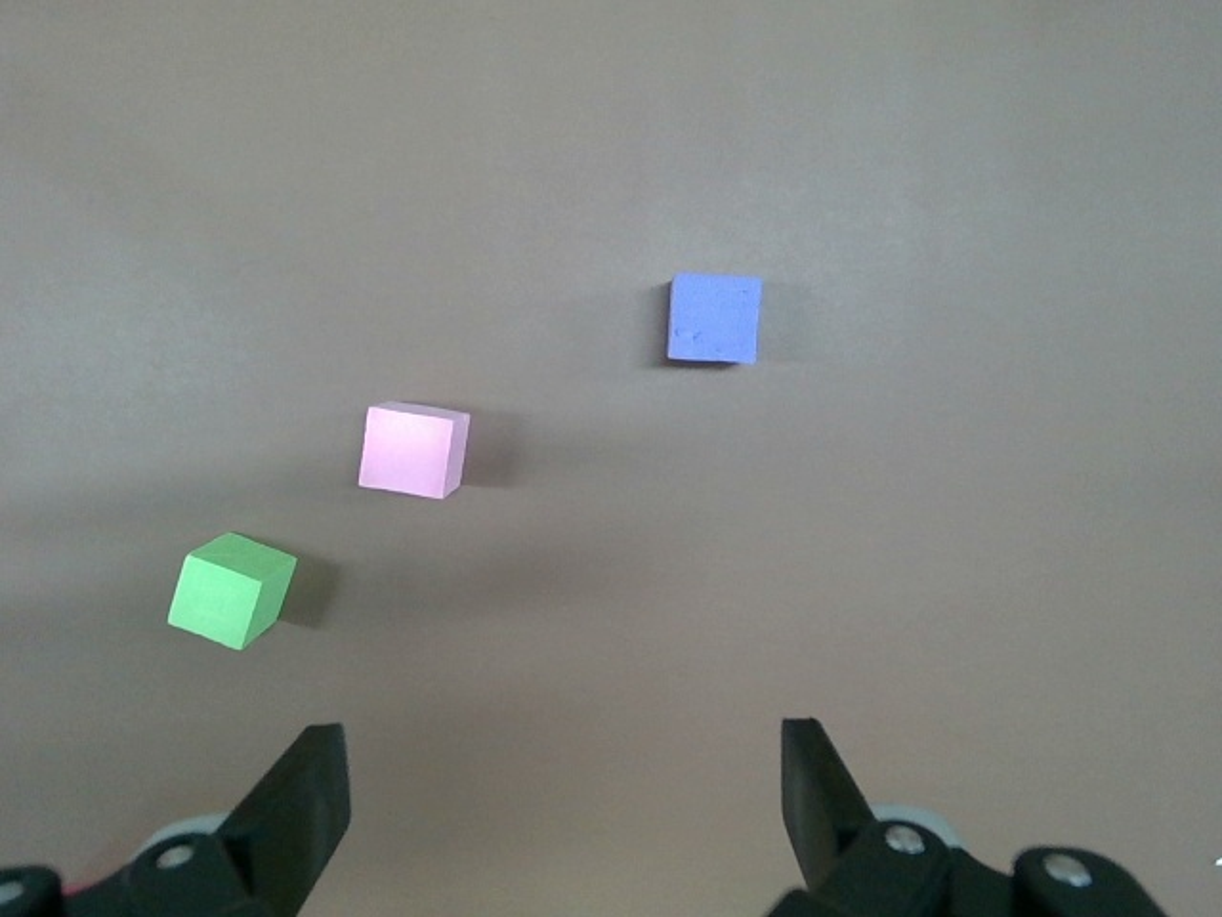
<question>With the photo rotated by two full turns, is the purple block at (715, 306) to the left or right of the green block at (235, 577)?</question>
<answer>right</answer>
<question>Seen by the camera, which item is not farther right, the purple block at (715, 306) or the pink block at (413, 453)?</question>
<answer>the pink block</answer>
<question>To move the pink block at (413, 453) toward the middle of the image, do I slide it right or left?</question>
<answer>right</answer>
